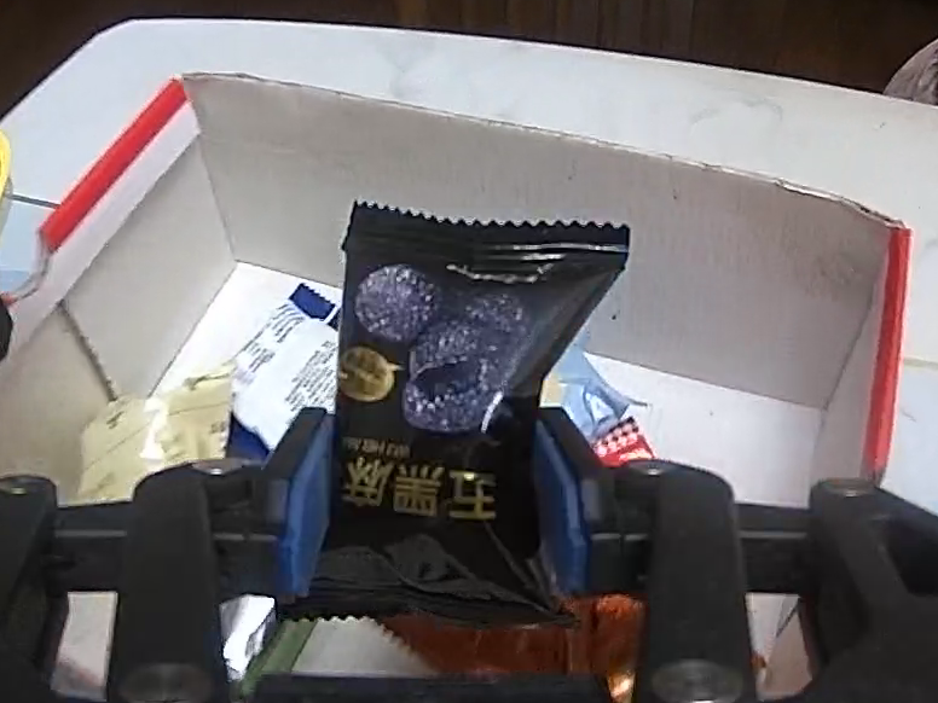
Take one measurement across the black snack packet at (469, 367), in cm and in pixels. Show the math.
Real size ≈ 6.4 cm
Edges: (438, 615), (488, 223)
Size in the image = √((488 − 438)² + (615 − 223)²) = 395 px
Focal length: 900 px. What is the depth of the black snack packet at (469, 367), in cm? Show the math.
Depth = focal length × real size / size in the image = 900 × 6.4 / 395 = 14.6 cm
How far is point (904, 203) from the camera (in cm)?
41.1
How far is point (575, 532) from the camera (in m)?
0.099
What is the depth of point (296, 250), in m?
0.395
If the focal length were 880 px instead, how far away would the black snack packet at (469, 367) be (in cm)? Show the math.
Depth = focal length × real size / size in the image = 880 × 6.4 / 395 = 14.3 cm
